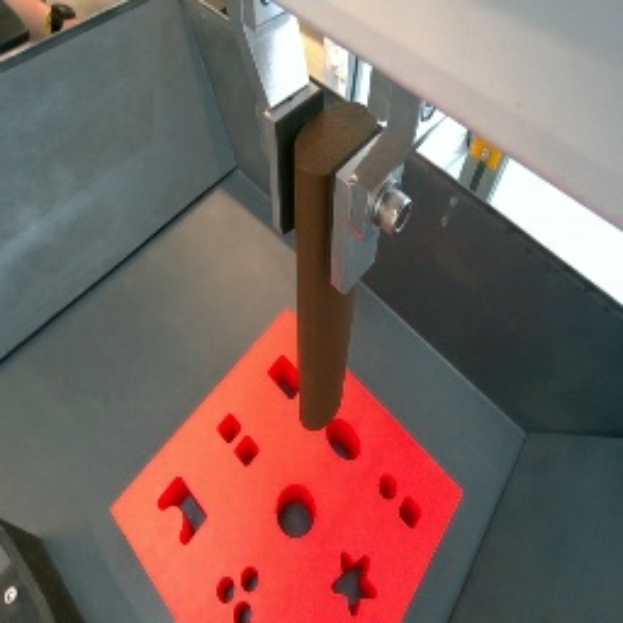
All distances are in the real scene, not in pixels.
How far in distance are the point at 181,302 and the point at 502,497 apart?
40.3 cm

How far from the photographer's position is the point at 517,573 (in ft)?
1.106

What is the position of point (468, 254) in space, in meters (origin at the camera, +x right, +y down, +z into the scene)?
(0.174, -0.046, 0.402)

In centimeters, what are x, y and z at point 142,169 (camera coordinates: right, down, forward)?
(-21.4, -14.1, 49.9)

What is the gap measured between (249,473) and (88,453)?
184 millimetres

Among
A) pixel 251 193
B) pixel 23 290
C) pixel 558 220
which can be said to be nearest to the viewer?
pixel 558 220

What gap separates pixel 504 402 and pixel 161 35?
55.1cm

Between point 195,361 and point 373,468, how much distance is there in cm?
22.4

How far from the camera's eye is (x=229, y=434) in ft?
1.256

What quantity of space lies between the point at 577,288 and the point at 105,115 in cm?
53.6

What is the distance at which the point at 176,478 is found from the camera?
13.45 inches

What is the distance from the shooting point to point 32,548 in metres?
0.328

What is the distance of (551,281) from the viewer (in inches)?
14.00

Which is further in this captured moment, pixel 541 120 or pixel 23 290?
pixel 23 290

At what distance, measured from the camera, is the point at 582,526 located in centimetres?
33.1

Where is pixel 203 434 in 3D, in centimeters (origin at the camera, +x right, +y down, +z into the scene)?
(-9.6, 8.7, 35.9)

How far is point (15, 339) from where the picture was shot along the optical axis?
0.438 m

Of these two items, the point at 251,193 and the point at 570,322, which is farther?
the point at 251,193

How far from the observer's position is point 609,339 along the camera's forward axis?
13.22 inches

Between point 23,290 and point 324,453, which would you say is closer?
point 324,453

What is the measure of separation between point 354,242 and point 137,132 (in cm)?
45.8

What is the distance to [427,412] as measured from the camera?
17.10 inches

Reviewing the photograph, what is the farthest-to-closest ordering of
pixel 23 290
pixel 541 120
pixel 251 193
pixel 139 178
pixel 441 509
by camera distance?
1. pixel 251 193
2. pixel 139 178
3. pixel 23 290
4. pixel 441 509
5. pixel 541 120
